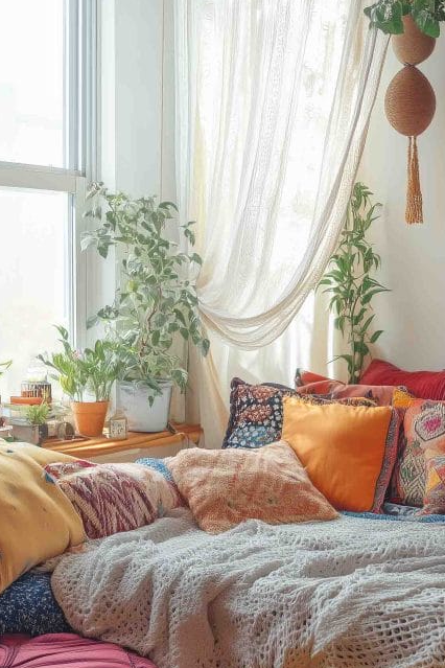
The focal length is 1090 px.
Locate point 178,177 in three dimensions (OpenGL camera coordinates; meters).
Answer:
(-0.19, 0.66, -4.64)

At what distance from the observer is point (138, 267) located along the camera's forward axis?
4347mm

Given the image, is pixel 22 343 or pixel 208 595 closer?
pixel 208 595

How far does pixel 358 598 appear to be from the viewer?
107 inches

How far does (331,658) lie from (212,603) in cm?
39

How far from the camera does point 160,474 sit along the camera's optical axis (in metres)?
3.63

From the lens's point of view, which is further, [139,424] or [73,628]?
[139,424]

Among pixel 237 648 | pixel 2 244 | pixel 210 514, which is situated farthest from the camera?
pixel 2 244

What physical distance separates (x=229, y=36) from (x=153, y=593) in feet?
7.57

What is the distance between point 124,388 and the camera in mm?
4414

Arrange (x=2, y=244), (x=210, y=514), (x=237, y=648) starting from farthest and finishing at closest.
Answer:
(x=2, y=244) → (x=210, y=514) → (x=237, y=648)

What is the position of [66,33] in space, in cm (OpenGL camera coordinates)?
(-62, 119, -442)

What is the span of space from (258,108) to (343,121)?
39 cm

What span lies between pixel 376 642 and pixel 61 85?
8.87 ft

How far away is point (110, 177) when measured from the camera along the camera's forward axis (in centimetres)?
448

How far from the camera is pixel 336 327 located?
4.45 m

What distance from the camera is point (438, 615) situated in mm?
2601

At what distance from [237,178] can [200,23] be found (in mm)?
656

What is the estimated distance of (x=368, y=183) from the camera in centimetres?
449

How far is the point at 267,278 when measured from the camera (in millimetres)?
4248

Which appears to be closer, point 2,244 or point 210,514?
point 210,514

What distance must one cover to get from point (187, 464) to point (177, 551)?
1.89 ft

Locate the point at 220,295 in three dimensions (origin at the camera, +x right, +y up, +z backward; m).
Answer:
(-0.01, 0.15, -4.37)
